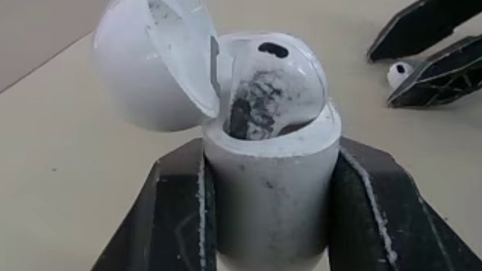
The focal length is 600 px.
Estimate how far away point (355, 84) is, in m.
0.321
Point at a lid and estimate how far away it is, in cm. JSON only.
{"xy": [156, 46], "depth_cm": 7.8}
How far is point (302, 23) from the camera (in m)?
0.382
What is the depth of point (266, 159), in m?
0.078
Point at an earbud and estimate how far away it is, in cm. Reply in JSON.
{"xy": [278, 87], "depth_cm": 8.8}
